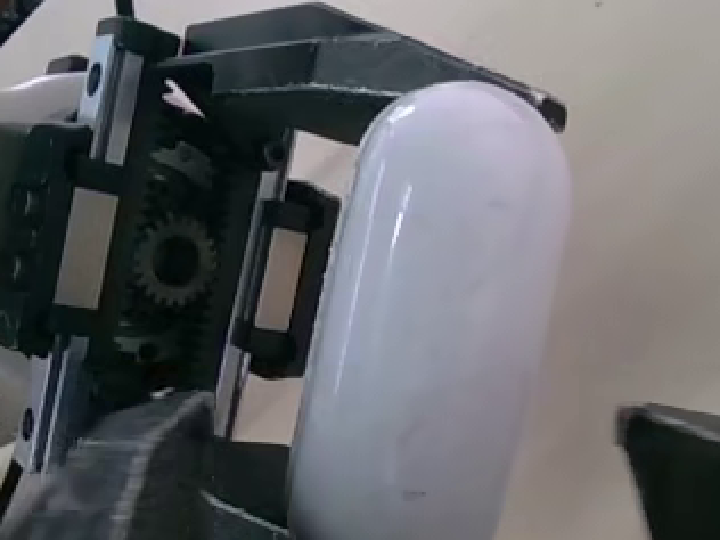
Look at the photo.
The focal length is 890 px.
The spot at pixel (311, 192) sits 16.9 centimeters from the camera.
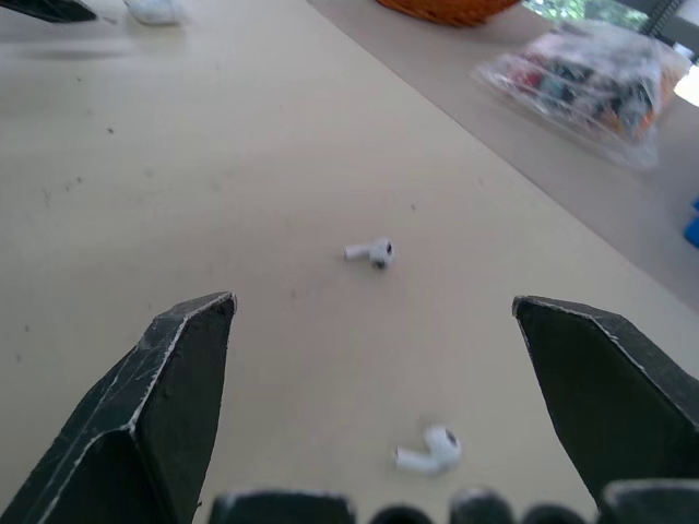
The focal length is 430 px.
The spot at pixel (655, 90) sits 40.9 centimeters from the camera.
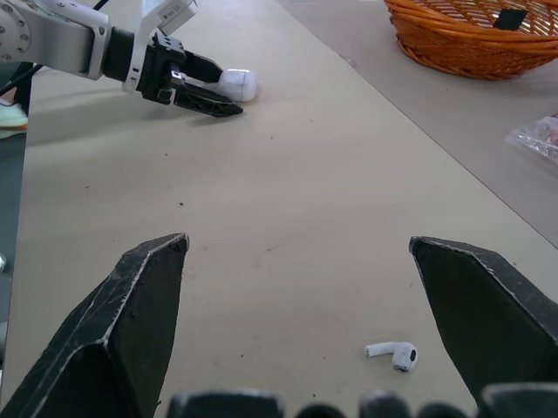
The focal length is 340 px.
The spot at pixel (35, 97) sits 36.0 centimeters from the camera.
